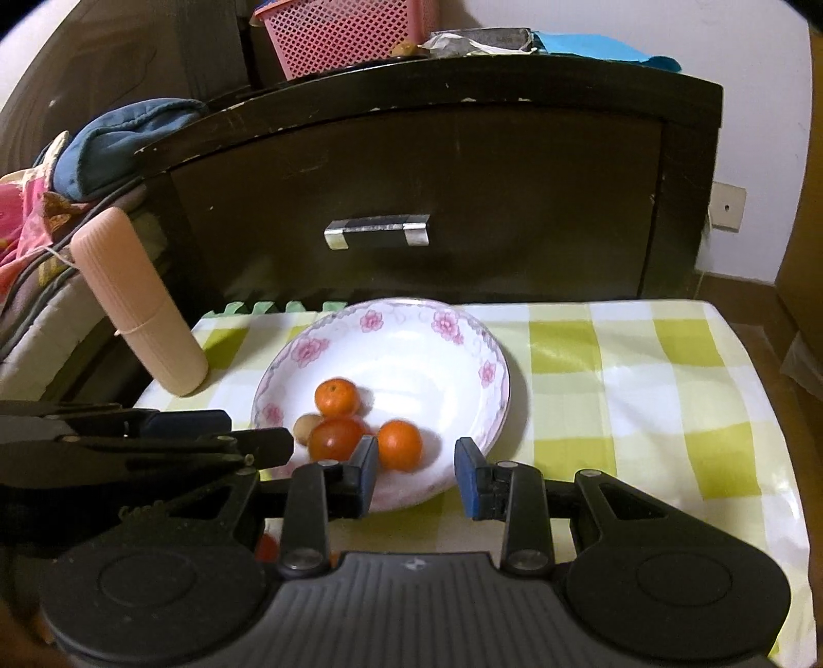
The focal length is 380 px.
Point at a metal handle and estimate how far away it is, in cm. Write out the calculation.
Position in the image: (375, 230)
Edges: (376, 216), (377, 248)
Apparent size = √((377 - 376)² + (248 - 216)²) = 32 px
Actual size ≈ 2.7 cm
Distance = focal length · actual size / apparent size = 380 · 2.7 / 32 = 32.1 cm
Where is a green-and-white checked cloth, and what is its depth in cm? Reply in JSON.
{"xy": [647, 393], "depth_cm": 24.3}
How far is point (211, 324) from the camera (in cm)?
40.5
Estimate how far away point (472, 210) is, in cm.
28.7
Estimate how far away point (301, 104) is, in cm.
24.5
